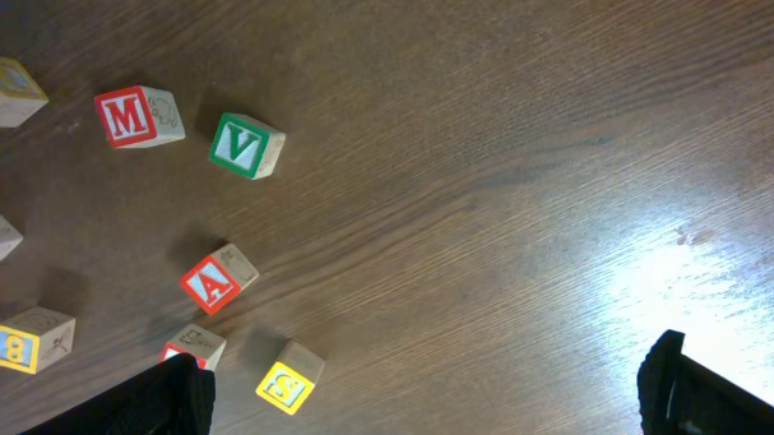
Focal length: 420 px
Seen from the wrist camera, if the arm fetches the block at column 137, row 109 and brings it back to the gripper's starting point, is the trip out a move to the left?
A: yes
B: no
A
After applying np.flipud to the image, which would appear lower, the cube at column 38, row 332 or the block at column 137, row 109?
A: the cube
B: the block
B
Cropping away the upper part of the picture bit by bit, which of the cube at column 38, row 332 or the block at column 137, row 109 is the last to remain?
A: the cube
B: the block
A
